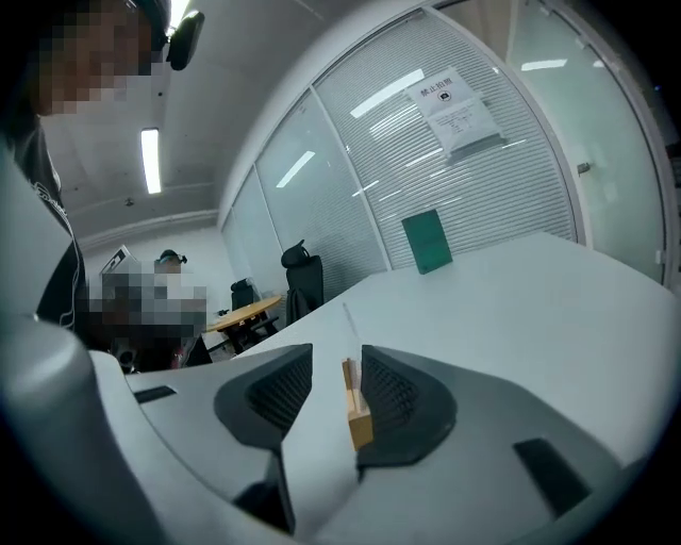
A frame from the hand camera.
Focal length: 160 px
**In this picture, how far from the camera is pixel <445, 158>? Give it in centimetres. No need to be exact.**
63 cm.

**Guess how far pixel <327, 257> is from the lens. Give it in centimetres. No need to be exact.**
135 cm.

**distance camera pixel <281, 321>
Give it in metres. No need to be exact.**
2.25 m.

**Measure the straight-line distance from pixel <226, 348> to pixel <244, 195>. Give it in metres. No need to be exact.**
3.14 m.

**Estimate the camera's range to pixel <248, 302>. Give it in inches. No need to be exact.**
109 in.

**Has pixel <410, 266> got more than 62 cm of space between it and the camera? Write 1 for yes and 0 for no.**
1

